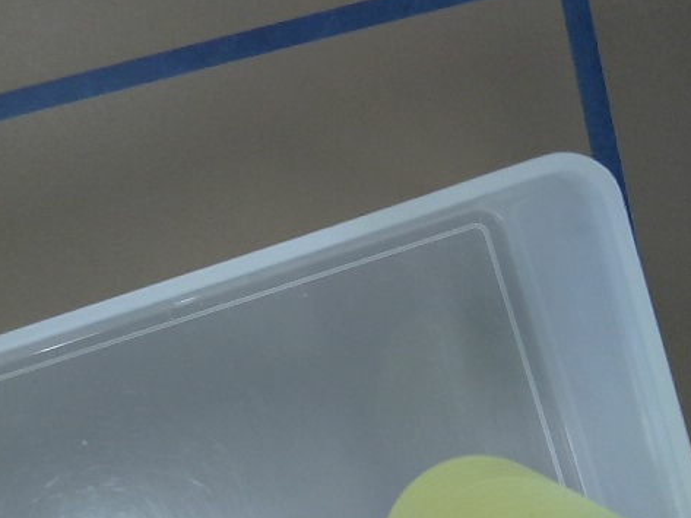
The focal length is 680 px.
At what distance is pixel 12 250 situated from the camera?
0.268 meters

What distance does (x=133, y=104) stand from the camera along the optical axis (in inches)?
10.39

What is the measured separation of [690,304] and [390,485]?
136 millimetres

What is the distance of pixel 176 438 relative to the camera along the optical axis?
26.9 centimetres

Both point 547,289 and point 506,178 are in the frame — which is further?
point 547,289

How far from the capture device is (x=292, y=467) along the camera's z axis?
0.268 meters

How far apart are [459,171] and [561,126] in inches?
1.64

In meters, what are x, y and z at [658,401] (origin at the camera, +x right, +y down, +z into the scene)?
(0.077, 0.035, 0.165)

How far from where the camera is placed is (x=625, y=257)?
0.161 meters

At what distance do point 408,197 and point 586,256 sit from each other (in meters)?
0.090

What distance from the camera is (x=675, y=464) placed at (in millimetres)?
166

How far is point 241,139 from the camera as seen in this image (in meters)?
0.264

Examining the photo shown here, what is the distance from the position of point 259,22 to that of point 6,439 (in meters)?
0.193

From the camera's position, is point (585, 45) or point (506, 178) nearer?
point (506, 178)

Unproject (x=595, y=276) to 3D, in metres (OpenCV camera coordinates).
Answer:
(0.068, 0.005, 0.184)

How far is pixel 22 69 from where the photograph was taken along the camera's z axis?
0.265 metres

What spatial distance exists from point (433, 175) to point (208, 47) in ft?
0.323

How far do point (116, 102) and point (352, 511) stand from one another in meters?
0.185

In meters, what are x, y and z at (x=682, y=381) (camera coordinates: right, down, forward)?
(0.132, 0.048, 0.263)

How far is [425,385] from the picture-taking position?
26.5 centimetres
